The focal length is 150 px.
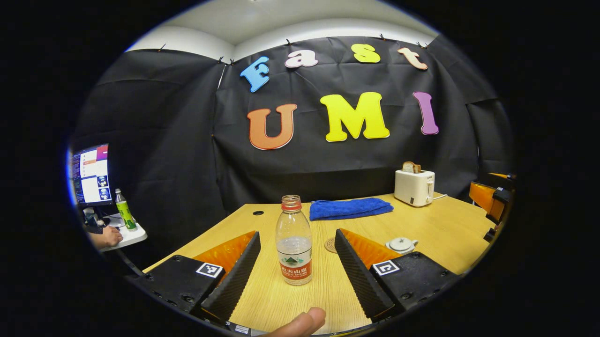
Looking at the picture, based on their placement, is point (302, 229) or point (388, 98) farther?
point (388, 98)

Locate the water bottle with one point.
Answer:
(294, 241)

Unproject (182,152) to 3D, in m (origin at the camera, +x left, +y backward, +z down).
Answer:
(0.630, -0.615, -0.107)

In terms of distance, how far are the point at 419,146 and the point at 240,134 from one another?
1.010 meters

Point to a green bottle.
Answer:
(125, 210)

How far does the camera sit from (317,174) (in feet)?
2.334

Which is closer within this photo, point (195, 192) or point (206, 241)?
point (206, 241)

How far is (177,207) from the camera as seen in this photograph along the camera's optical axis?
22.28 inches

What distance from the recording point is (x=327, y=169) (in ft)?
2.290

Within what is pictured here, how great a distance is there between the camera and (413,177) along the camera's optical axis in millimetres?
473

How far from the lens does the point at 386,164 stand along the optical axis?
649mm

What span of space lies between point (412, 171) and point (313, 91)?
2.239ft

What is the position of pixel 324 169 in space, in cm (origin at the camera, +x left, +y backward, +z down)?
(-11.9, -70.1, -0.5)

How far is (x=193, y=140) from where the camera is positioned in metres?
0.670

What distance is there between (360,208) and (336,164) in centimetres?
27.5

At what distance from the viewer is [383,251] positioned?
0.091 metres

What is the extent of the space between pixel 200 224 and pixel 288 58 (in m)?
1.314

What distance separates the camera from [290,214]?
7.46 inches

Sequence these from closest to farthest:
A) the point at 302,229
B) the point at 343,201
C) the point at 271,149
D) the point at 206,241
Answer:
the point at 302,229, the point at 206,241, the point at 343,201, the point at 271,149
